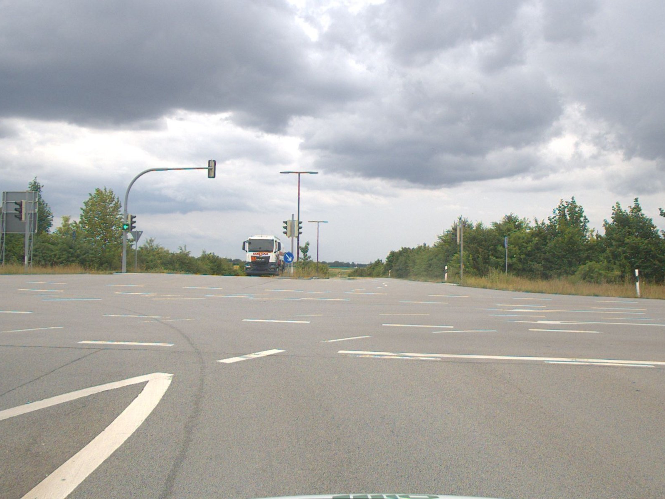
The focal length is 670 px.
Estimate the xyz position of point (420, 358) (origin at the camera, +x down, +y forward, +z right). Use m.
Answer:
(1.49, 9.60, 1.26)

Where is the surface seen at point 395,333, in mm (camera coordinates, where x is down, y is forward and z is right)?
(1482, 12464, 1182)

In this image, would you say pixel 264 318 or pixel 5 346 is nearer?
pixel 5 346

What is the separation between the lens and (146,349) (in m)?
9.80

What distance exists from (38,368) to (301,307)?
383 inches

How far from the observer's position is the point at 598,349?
36.0 feet

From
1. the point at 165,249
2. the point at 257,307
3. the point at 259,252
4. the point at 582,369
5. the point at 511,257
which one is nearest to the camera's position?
the point at 582,369

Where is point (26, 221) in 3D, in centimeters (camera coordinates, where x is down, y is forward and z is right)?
(-127, 3230, -1455)

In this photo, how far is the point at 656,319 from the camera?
1638cm

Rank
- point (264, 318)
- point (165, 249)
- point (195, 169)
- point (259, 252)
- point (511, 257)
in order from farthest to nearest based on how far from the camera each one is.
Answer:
point (165, 249) → point (259, 252) → point (511, 257) → point (195, 169) → point (264, 318)

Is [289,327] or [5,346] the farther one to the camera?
[289,327]

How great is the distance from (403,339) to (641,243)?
107 ft

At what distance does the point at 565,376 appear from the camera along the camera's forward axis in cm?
847

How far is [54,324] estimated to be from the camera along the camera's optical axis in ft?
41.7

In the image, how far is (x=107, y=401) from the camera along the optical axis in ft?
21.5

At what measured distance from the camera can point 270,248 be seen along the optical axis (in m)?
53.2

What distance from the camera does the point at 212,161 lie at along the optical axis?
133ft

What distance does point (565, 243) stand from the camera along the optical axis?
41051 millimetres

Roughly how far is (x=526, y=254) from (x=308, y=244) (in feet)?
46.8

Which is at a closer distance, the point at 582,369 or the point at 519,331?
the point at 582,369

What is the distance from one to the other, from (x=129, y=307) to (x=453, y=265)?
104ft

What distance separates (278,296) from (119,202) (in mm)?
28669

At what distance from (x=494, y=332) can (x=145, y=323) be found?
6.81m
